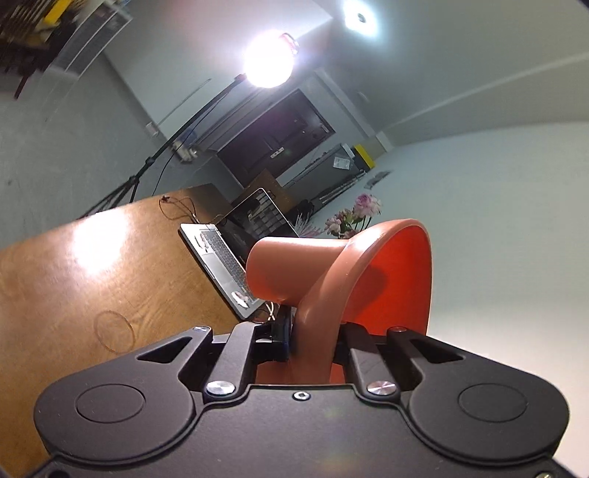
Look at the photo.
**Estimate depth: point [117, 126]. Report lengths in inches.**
approximately 84.6 in

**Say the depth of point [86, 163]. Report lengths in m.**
approximately 1.465 m

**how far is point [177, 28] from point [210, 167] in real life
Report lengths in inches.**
approximately 88.5 in

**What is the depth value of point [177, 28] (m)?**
approximately 2.539 m

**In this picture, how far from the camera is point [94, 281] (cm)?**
approximately 36.1 cm

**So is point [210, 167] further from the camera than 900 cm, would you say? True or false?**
false

